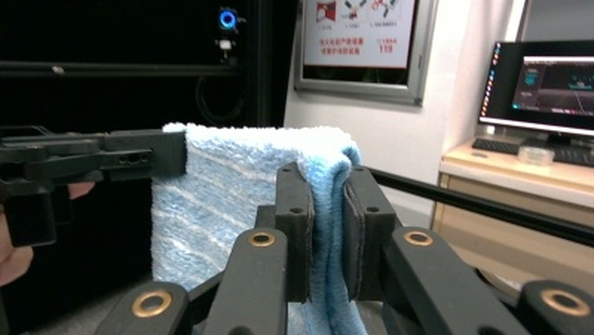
Query: Am I right that the surface at x=20, y=180 is closer to the camera than the surface at x=383, y=12, or not? Reply YES or NO.
Result: YES
Query: Tell me how far into the scene the surface at x=293, y=114 sits, measured from the camera. Give it in centimetres. Answer in a sentence.
Result: The surface at x=293, y=114 appears at a camera distance of 163 centimetres.
Query: Looking at this photo, what's the depth of the surface at x=370, y=58? Give it in centimetres. Answer in a sentence.
Result: The depth of the surface at x=370, y=58 is 128 centimetres.
